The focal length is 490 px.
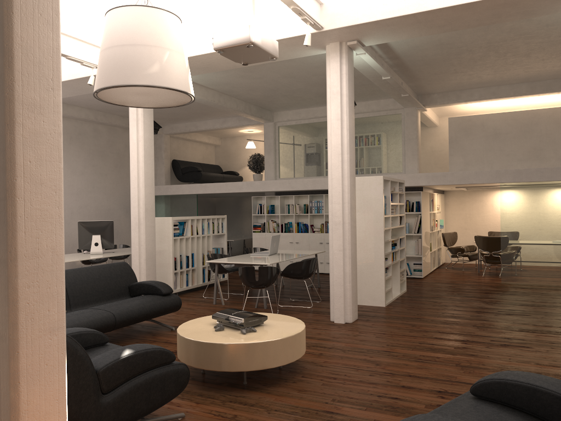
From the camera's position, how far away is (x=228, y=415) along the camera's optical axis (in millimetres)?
4834

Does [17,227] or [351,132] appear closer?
[17,227]

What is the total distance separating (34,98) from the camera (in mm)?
3093

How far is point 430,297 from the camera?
1099cm

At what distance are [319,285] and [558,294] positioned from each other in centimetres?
557

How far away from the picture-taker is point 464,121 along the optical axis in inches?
560

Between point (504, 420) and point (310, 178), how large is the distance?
11.8 meters

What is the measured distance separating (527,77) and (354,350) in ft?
30.7

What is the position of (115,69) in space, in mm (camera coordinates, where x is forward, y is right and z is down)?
(6237, -2120, -1811)

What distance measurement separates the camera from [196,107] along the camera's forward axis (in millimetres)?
15388

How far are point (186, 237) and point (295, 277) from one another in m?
3.25

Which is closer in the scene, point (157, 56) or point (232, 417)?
point (232, 417)

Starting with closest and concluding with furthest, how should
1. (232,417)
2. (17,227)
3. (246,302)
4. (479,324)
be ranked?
(17,227) → (232,417) → (479,324) → (246,302)

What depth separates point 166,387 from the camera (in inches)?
178

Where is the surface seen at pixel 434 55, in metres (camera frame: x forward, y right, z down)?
(10.56, 3.34, -3.36)

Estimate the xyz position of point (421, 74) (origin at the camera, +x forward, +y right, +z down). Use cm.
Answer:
(1206, 349, -337)

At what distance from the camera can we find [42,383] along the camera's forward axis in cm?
312

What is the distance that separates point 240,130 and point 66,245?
8276 mm

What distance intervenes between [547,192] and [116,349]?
11.6 metres

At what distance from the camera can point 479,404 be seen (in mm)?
3525

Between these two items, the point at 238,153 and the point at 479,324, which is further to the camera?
the point at 238,153

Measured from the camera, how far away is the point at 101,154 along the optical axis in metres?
16.3

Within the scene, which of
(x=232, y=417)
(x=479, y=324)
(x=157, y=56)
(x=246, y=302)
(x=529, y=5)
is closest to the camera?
(x=232, y=417)
